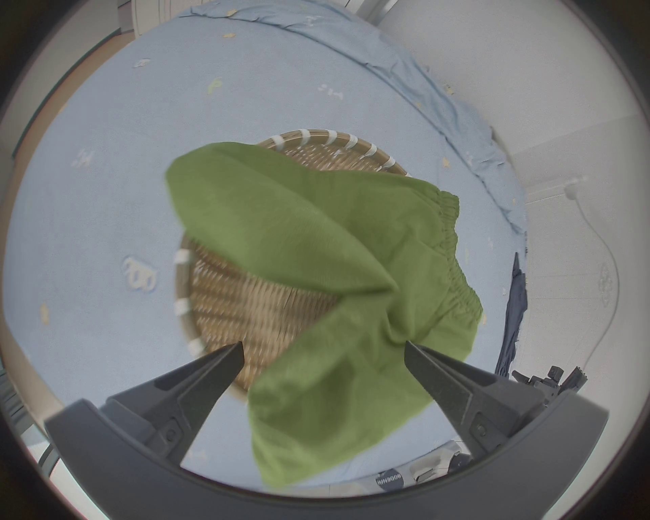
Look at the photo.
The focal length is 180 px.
I need to know which is nearer the camera, the spot at pixel (214, 148) or the spot at pixel (355, 163).
Looking at the spot at pixel (214, 148) and the spot at pixel (355, 163), what sits nearer the lens is the spot at pixel (214, 148).
Which of the spot at pixel (234, 148) and the spot at pixel (382, 217) is at the front, depth-wise?
Looking at the spot at pixel (234, 148) and the spot at pixel (382, 217), what sits nearer the lens is the spot at pixel (234, 148).
Could you estimate how far the spot at pixel (399, 129) is from the camera?
The camera sees the spot at pixel (399, 129) at a depth of 30.5 cm.
